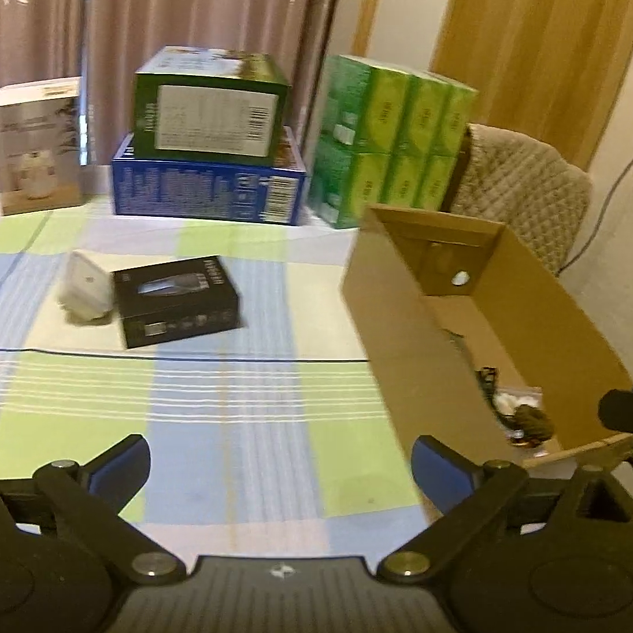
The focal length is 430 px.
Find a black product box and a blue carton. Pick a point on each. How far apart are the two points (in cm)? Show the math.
Black product box: pixel (182, 299), depth ≈ 42.3 cm
Blue carton: pixel (147, 187), depth ≈ 56.4 cm
Gap across the image ≈ 19.6 cm
Depth gap = 56.4 − 42.3 = 14.1 cm
Straight-line distance = √(gap across the image² + depth gap²) = √(19.6² + 14.1²) = 24.1 cm
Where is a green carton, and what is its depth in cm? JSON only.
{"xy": [349, 179], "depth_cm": 60.5}
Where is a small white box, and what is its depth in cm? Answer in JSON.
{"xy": [34, 140], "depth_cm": 48.6}
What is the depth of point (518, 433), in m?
0.333
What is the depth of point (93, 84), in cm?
122.7
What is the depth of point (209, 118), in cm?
50.8
